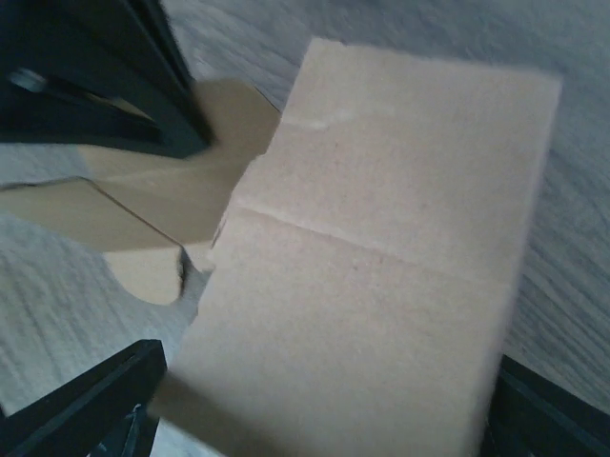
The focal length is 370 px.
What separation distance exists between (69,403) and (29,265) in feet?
0.93

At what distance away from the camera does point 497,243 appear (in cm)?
7.6

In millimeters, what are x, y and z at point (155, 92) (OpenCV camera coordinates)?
(-39, -36, 97)

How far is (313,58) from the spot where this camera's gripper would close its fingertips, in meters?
0.08

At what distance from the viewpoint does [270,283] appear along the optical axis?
0.271ft

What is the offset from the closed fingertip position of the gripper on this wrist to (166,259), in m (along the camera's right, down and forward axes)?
(-0.099, -0.012, 0.169)

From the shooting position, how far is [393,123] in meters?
0.09

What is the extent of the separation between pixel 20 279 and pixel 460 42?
0.40m

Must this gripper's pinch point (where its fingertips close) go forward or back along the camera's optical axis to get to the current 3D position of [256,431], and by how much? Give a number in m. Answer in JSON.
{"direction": "back", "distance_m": 0.019}

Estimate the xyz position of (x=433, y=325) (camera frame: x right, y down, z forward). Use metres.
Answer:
(0.026, 0.020, 0.075)

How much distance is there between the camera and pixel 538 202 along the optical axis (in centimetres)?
25.0

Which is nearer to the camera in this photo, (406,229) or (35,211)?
(406,229)

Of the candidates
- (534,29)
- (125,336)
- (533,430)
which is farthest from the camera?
(534,29)

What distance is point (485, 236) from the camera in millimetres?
77

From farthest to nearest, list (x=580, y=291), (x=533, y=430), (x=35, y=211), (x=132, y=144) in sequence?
(x=580, y=291)
(x=35, y=211)
(x=132, y=144)
(x=533, y=430)

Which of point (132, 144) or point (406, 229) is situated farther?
point (132, 144)

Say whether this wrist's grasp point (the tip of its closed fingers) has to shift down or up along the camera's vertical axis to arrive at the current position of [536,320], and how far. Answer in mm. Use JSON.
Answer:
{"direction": "down", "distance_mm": 22}

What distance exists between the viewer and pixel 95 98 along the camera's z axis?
0.377 ft

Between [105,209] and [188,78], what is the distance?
0.338 ft

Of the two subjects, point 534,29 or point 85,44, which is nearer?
point 85,44

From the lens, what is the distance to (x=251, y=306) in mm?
82

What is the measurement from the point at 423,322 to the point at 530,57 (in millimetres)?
304

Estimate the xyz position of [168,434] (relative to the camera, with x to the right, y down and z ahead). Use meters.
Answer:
(-0.085, 0.130, 0.232)

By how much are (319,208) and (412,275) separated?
0.02 meters

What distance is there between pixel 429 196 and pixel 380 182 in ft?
0.04

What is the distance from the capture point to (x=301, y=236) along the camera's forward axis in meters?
0.08

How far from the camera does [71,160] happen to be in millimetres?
314
